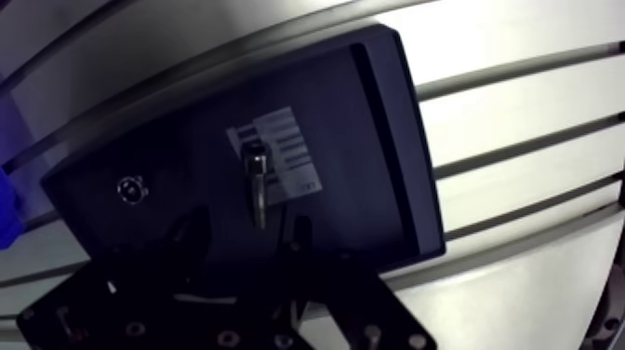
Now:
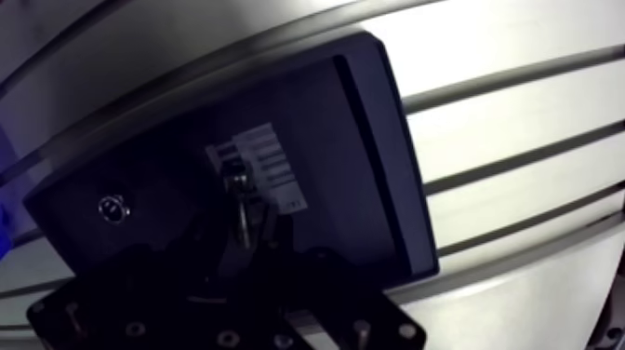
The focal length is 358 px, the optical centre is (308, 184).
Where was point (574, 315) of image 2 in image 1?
[572, 303]
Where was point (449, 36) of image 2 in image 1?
[457, 30]
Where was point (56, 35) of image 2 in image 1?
[80, 20]
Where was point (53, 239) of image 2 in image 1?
[70, 222]
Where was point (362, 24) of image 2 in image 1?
[375, 18]
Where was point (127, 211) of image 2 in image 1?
[146, 192]
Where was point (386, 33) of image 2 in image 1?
[399, 26]
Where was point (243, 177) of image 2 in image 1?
[263, 157]
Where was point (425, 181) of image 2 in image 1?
[434, 166]
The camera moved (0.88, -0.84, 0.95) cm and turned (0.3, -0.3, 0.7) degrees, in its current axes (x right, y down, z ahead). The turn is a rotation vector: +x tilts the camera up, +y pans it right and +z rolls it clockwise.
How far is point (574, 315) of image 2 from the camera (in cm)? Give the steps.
Same point in image 1: (572, 303)
Lens distortion: too large to triangulate
Estimated depth ≈ 23.4 cm
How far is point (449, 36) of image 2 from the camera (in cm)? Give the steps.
Same point in image 1: (457, 30)
Lens distortion: too large to triangulate
Estimated depth ≈ 14.6 cm
